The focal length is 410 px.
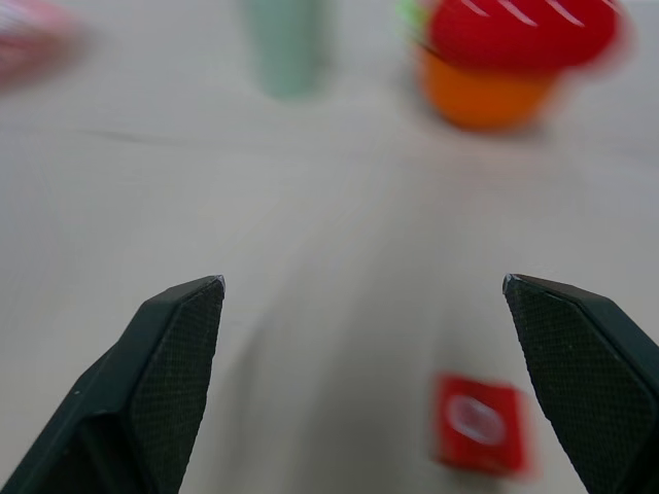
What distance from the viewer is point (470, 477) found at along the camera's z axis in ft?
0.437

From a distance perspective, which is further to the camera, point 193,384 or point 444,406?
point 444,406

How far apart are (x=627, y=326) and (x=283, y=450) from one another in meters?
0.108

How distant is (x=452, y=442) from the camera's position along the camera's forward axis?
0.461 feet

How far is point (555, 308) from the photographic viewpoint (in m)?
0.081

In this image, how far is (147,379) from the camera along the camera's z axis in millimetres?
62

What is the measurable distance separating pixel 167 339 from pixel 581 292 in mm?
78

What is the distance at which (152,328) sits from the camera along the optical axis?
69mm

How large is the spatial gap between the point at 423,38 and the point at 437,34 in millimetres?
12

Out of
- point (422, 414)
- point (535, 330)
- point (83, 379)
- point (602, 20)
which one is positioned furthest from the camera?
point (602, 20)

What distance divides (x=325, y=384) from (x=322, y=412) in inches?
0.46

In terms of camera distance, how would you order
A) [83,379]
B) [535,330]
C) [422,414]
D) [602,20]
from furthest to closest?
1. [602,20]
2. [422,414]
3. [535,330]
4. [83,379]

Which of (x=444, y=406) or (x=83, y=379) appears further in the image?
(x=444, y=406)

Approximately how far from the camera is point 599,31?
0.214 metres

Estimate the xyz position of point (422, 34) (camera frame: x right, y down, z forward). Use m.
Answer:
(0.062, -0.134, 0.257)

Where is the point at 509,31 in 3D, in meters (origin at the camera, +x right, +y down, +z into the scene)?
(0.104, -0.121, 0.227)

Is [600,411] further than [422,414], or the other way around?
[422,414]

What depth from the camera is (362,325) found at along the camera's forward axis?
0.177 meters

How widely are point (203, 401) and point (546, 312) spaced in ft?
0.243

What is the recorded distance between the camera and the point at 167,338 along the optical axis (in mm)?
68

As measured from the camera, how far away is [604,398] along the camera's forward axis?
0.066 meters

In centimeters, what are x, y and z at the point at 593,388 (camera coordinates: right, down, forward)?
(4.6, 2.5, 6.9)
